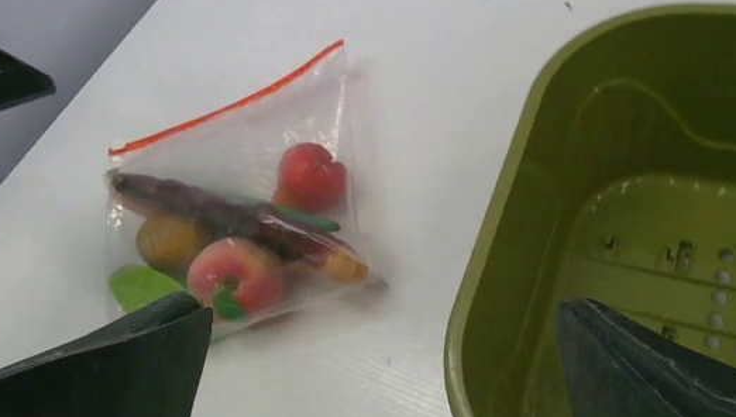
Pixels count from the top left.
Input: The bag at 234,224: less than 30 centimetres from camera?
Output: no
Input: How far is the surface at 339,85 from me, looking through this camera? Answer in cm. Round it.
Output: approx. 62 centimetres
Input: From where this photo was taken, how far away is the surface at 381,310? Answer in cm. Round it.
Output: approx. 48 centimetres
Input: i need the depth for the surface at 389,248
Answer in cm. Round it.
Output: approx. 50 centimetres
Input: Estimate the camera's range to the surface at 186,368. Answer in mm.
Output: approx. 136 millimetres
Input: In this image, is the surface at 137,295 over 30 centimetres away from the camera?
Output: yes
